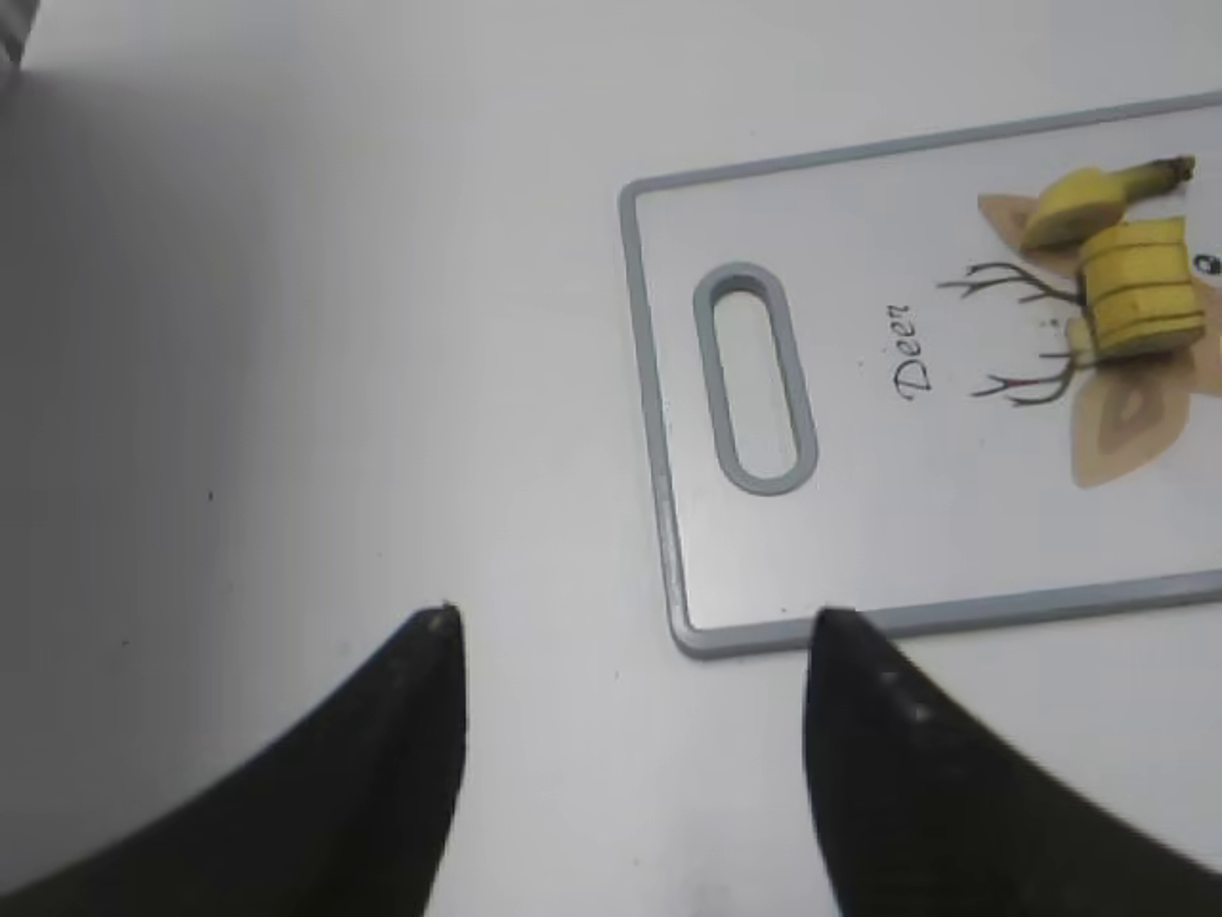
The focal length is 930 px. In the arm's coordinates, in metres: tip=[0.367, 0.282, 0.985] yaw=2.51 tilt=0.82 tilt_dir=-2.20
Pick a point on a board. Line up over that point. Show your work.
Board: pixel (846, 467)
Going straight down, the gripper lands at: (621, 816)
Offset right in the image ≈ 0.088 m
Offset up in the image ≈ 0.126 m
Image right, in the arm's axes = (cos(yaw), sin(yaw)) = (cos(2.51), sin(2.51)) = (-0.807, 0.590)
Image up, in the arm's axes = (-sin(yaw), cos(yaw)) = (-0.590, -0.807)
Move = offset right × image right + offset up × image up = 0.088 × (-0.807, 0.590) + 0.126 × (-0.590, -0.807) = (-0.145, -0.050) m
Goal = tip + move = (0.367, 0.282) + (-0.145, -0.050) = (0.222, 0.232) m
Distance to move = √((-0.145)² + (-0.050)²) = 0.153 m
Already lined up (within 0.02 m)? 0.153 ≥ 0.02, so no
